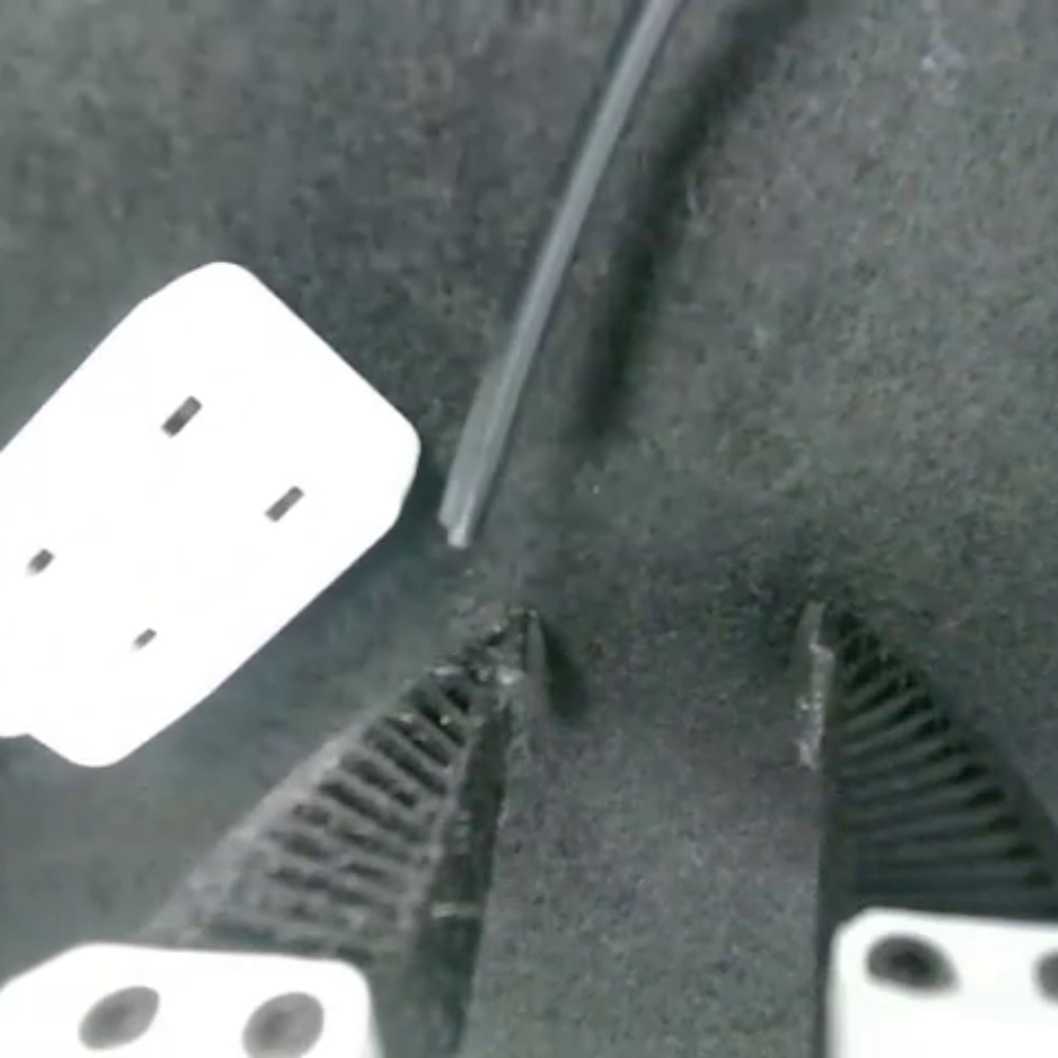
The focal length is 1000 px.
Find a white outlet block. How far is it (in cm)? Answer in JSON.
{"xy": [212, 468], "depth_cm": 11.2}
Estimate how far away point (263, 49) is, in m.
0.106
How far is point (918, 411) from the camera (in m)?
0.116
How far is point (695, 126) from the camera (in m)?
0.108
